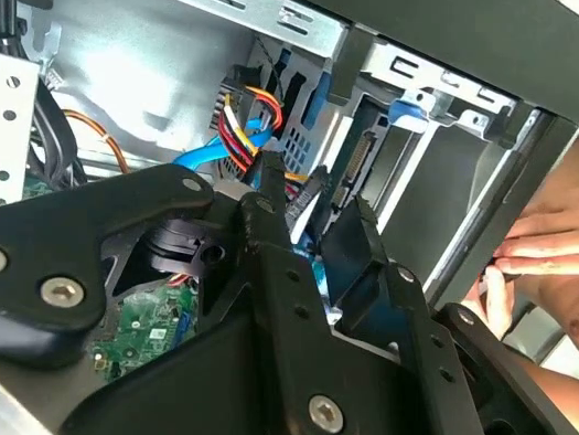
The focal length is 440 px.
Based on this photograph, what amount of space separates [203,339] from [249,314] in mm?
12

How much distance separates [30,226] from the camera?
0.237ft

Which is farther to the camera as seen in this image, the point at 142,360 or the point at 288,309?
the point at 142,360

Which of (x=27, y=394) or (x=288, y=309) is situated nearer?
(x=27, y=394)

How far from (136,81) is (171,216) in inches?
8.65

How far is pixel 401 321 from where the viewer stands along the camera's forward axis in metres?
0.10

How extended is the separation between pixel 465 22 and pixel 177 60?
193 mm

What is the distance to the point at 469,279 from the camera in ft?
0.77

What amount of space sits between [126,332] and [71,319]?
0.34m

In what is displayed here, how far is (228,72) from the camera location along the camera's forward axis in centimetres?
29.2

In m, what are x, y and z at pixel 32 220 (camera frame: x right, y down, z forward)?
(-0.044, 0.000, 0.074)

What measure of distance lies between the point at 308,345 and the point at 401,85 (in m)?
0.12

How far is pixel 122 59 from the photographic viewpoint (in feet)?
0.91

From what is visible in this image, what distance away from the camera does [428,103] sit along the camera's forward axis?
0.607 ft

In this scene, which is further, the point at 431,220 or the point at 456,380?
the point at 431,220

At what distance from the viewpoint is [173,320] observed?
0.38m

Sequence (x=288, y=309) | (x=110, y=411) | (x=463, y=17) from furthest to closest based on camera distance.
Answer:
(x=463, y=17) → (x=288, y=309) → (x=110, y=411)

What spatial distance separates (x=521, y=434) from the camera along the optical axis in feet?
0.30

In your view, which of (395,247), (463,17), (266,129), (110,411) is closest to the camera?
(110,411)

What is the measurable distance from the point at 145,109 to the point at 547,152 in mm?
241

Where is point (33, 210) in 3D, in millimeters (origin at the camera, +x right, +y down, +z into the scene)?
(-45, -1, 76)

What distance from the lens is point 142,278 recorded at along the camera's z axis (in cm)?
10.2

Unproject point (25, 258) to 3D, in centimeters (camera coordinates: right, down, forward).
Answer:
(-4.1, 0.6, 6.6)
